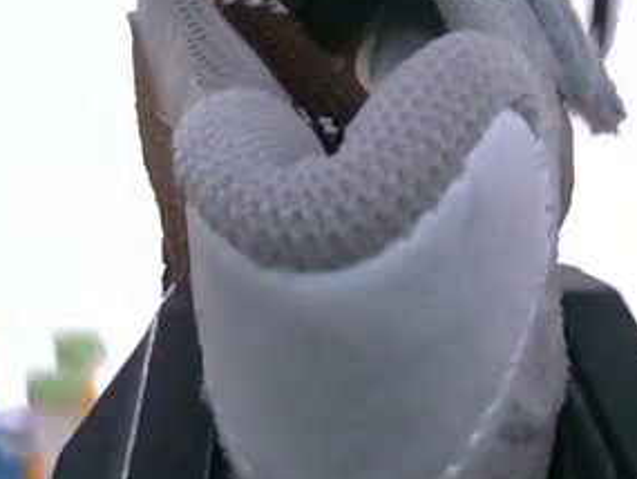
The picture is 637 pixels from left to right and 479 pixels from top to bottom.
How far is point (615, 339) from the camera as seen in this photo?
0.075 meters

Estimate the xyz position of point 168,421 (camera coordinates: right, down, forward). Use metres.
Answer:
(-0.012, 0.014, 0.068)

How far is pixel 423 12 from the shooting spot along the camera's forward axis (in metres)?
0.083

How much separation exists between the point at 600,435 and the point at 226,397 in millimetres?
28

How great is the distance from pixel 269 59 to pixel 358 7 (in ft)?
0.055

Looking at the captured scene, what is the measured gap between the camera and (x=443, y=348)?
5.9cm

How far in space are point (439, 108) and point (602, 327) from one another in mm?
28

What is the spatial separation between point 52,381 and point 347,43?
0.488m

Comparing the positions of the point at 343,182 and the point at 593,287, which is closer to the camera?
the point at 343,182

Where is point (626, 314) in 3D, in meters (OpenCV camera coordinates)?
(0.028, 0.007, 0.079)

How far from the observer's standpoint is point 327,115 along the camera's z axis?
6.9 cm

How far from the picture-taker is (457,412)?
0.199 feet

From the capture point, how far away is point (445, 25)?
0.080 metres

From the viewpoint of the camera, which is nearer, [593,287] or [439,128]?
[439,128]

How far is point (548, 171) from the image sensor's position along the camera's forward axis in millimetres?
66

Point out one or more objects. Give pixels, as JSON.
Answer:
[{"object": "small grey shoe", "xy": [363, 276]}]

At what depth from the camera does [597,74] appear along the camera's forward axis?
0.084m
